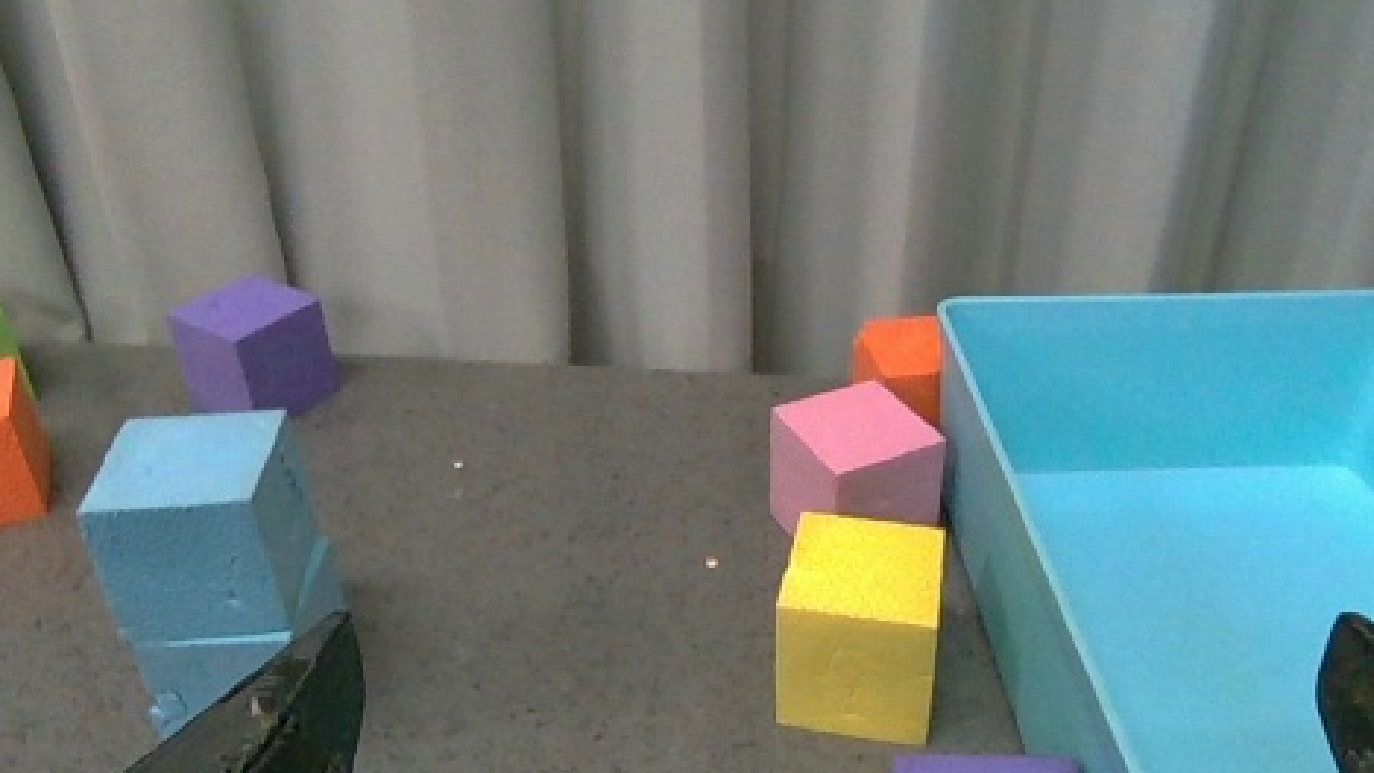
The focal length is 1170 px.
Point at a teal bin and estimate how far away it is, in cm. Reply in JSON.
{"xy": [1193, 478], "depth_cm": 60.6}
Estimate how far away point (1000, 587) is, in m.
0.47
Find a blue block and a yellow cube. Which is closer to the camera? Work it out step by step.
Blue block: pixel (197, 516), depth ≈ 38.9 cm
Yellow cube: pixel (859, 595), depth ≈ 43.7 cm
Compare the depths: 38.9 < 43.7
Closer: blue block
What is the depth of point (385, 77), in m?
0.64
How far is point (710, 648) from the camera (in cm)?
50.1
